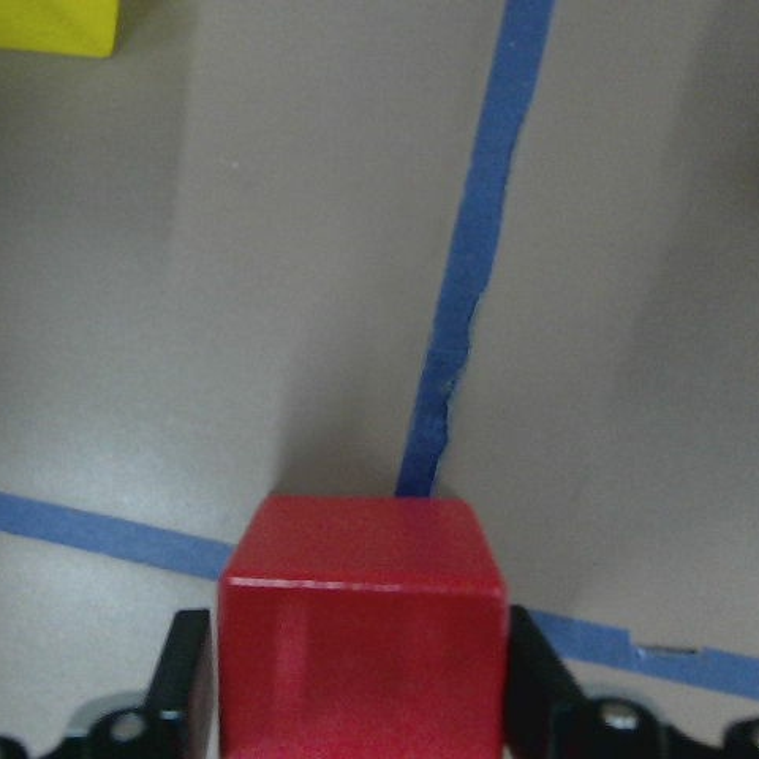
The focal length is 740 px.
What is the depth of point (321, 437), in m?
0.170
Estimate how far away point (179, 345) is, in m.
0.171
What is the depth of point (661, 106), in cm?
15.3
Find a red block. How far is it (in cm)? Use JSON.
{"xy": [364, 604], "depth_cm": 12.3}
